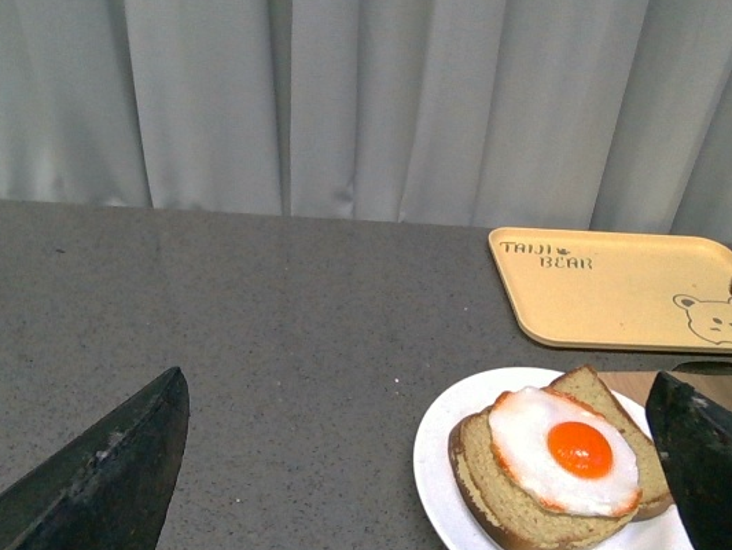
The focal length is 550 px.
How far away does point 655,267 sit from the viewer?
0.681m

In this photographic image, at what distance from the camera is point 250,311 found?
1.817 ft

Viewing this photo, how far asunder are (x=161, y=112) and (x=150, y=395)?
65.7cm

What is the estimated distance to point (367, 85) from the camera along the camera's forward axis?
64.7 cm

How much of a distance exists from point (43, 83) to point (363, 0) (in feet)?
1.254

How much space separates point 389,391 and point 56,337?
1.022 feet

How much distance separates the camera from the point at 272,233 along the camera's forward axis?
0.706 meters

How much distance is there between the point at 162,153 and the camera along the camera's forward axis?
70.1 centimetres

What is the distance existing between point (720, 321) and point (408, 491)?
0.422 m

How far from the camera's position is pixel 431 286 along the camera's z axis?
617 mm

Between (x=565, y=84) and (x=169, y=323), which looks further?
(x=565, y=84)

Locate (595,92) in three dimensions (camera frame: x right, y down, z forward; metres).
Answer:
(0.264, -0.210, 0.634)

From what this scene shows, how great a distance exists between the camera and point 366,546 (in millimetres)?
343

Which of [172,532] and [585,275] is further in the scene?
[585,275]

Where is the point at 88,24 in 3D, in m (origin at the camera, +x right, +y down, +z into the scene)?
(-0.311, -0.281, 0.613)

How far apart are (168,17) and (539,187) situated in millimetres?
483

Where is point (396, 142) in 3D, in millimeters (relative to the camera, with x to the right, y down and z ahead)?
(37, -164, 683)

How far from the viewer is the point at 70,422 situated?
0.416 meters

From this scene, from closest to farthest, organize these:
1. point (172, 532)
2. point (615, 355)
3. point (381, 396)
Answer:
point (172, 532) → point (381, 396) → point (615, 355)

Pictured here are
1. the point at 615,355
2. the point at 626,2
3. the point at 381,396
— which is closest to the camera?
the point at 381,396

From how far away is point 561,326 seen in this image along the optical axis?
0.561 meters

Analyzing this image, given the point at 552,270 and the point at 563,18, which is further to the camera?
the point at 552,270

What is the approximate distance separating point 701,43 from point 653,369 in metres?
0.372
